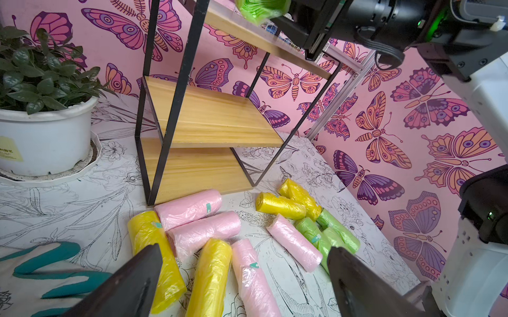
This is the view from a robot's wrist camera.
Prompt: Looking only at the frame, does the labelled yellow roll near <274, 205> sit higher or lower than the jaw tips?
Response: higher

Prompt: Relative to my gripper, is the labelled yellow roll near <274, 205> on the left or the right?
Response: right

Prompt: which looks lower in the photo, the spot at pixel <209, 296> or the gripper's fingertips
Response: the spot at pixel <209, 296>

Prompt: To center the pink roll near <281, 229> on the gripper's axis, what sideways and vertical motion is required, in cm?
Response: right: 8.7 cm, down: 25.8 cm

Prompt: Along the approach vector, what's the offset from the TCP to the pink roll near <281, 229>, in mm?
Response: approximately 248 mm

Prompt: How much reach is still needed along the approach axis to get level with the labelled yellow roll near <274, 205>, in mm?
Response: approximately 309 mm

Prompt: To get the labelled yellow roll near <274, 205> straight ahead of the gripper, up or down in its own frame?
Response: down

